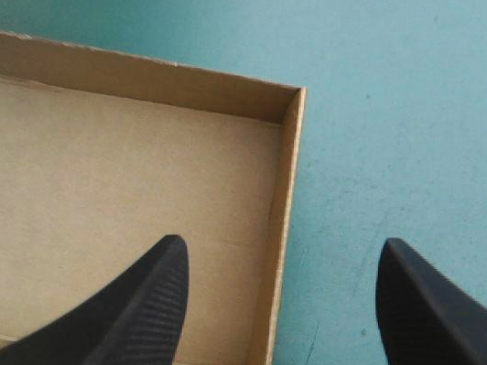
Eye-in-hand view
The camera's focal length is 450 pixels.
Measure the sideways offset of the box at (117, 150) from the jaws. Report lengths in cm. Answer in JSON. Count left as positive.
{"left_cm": 11.7}

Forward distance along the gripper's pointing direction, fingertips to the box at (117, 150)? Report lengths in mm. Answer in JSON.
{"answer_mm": 201}

